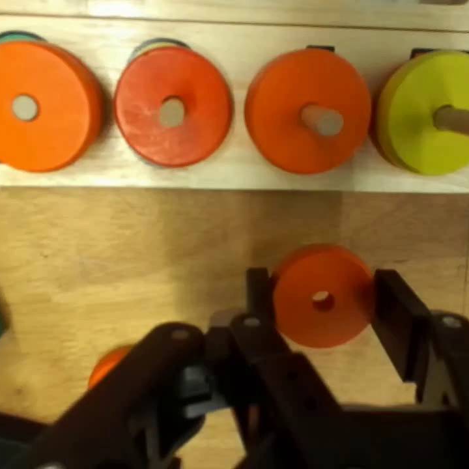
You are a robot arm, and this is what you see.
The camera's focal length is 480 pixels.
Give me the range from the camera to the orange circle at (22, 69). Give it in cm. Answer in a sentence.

The orange circle at (22, 69) has a depth from the camera of 13.3 cm.

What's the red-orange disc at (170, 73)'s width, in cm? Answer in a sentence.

Width-wise, the red-orange disc at (170, 73) comes in at 3.6 cm.

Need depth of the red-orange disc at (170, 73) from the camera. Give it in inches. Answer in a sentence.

From the lens, the red-orange disc at (170, 73) is about 5.7 in away.

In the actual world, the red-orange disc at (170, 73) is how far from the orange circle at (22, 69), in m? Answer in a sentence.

The Euclidean distance from the red-orange disc at (170, 73) to the orange circle at (22, 69) measures 0.041 m.

